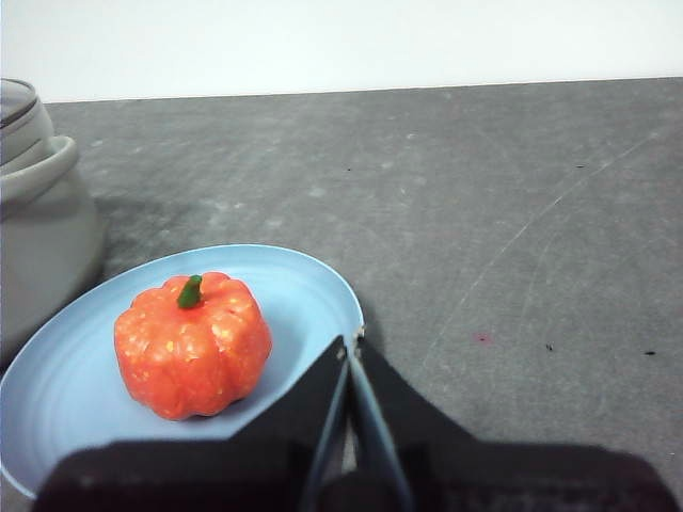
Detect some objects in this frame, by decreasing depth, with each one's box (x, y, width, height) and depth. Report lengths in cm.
- gray ceramic pot: [0, 79, 104, 288], 29.8 cm
- light blue plate: [0, 245, 364, 252], 28.0 cm
- orange toy pumpkin: [114, 272, 158, 147], 22.9 cm

